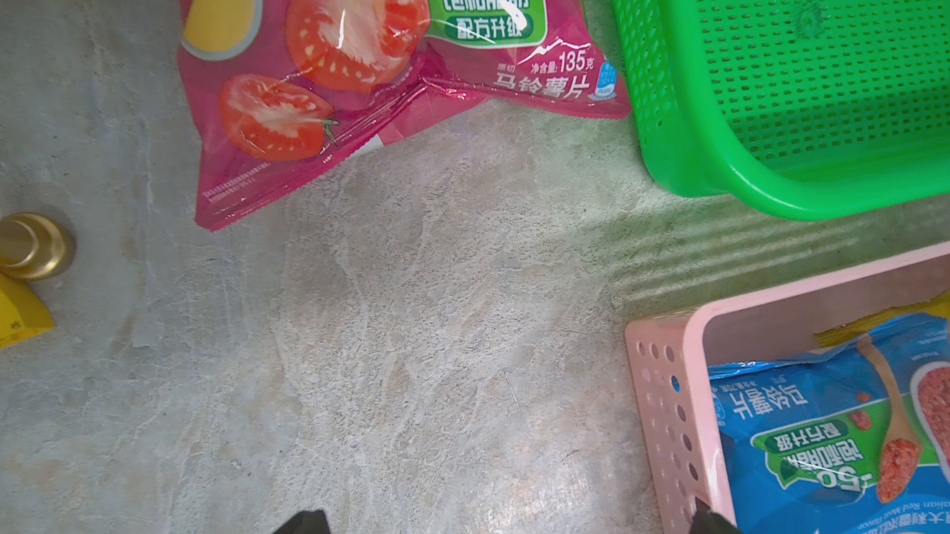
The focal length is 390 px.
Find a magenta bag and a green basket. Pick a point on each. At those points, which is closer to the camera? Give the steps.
Magenta bag: at (345, 41), depth ≈ 14.4 cm
Green basket: at (885, 62), depth ≈ 30.4 cm
Compare the depths: 14.4 < 30.4
Closer: magenta bag
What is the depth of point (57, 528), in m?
0.192
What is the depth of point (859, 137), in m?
0.298
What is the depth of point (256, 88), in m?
0.147
